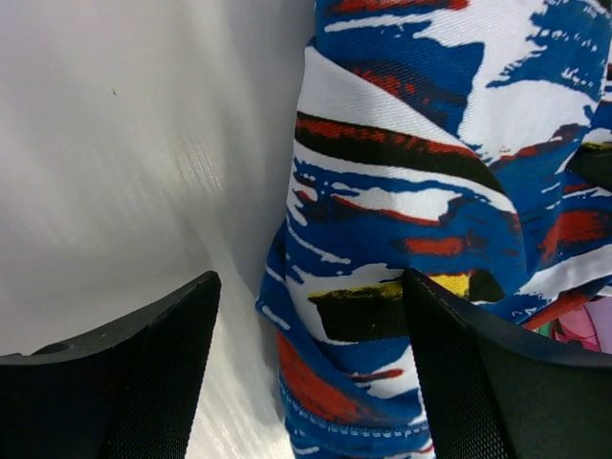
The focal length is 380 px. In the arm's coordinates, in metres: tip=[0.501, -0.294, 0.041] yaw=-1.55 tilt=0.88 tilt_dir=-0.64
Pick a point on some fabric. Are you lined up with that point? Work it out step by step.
Fabric: pixel (447, 112)
Where the gripper would land if it went straight down: (307, 277)
Error right in the image ≈ 0.032 m
Error up in the image ≈ 0.062 m
Image right, in the arm's axes = (cos(yaw), sin(yaw)) = (cos(-1.55), sin(-1.55)) = (0.021, -1.000)
Image up, in the arm's axes = (-sin(yaw), cos(yaw)) = (1.000, 0.021)
Move = error right × image right + error up × image up = 0.032 × (0.021, -1.000) + 0.062 × (1.000, 0.021) = (0.063, -0.031) m
Goal = tip + move = (0.501, -0.294) + (0.063, -0.031) = (0.564, -0.325) m
Length of the move = √(0.063² + (-0.031)²) = 0.070 m
Lined up (within 0.02 m)? 0.070 ≥ 0.02, so no
